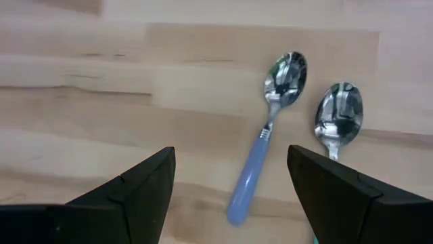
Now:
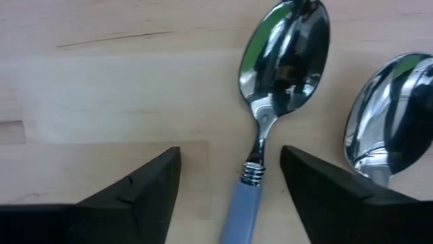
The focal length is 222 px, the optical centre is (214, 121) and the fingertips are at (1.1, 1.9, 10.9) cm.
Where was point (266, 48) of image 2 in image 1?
[277, 72]
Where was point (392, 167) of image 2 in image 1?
[340, 139]
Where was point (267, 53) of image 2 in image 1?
[278, 75]
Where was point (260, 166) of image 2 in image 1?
[269, 130]
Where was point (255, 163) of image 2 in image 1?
[267, 129]
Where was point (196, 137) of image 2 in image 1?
[239, 114]
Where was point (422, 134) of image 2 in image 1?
[352, 119]
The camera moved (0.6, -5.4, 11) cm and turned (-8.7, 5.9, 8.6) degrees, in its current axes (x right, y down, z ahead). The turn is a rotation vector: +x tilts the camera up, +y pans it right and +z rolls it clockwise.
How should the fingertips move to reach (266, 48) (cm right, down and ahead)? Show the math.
Match in image 1: (277, 72)
Lens distortion: small
Without the rotation = (277, 72) rotated by (8.7, -5.9, -8.6) degrees = (245, 29)
Parallax in x = 245 - 266 = -21 px
Pixels from centre = 245 - 214 = 31 px
Depth = (focal length * move right - pixels from centre * move ahead) / parallax = (222 * 0.6 - 31 * 11) / (-21) = (133.2 - 341) / (-21) = -207.8 / (-21) = 9.9 cm
Right of the camera = (x - centre x) * depth / focal length = (266 - 214) * 9.9 / 222 = 2.3 cm
Down from the camera = (y - centre y) * depth / focal length = (48 - 121) * 9.9 / 222 = -3.3 cm
Offset = (right, down, depth) - fingertips = (2.3, -3.3, 9.9) - (1.1, 1.9, 10.9) = (1.2, -5.2, -1.0) cm
Between the fingers? no
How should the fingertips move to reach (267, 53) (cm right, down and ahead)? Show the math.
Match in image 1: (278, 75)
Lens distortion: small
Without the rotation = (278, 75) rotated by (8.7, -5.9, -8.6) degrees = (246, 32)
Parallax in x = 246 - 267 = -21 px
Pixels from centre = 246 - 214 = 32 px
Depth = (focal length * move right - pixels from centre * move ahead) / parallax = (222 * 0.6 - 32 * 11) / (-21) = (133.2 - 352) / (-21) = -218.8 / (-21) = 10.4 cm
Right of the camera = (x - centre x) * depth / focal length = (267 - 214) * 10.4 / 222 = 2.5 cm
Down from the camera = (y - centre y) * depth / focal length = (53 - 121) * 10.4 / 222 = -3.2 cm
Offset = (right, down, depth) - fingertips = (2.5, -3.2, 10.4) - (1.1, 1.9, 10.9) = (1.4, -5.1, -0.5) cm
Between the fingers? no
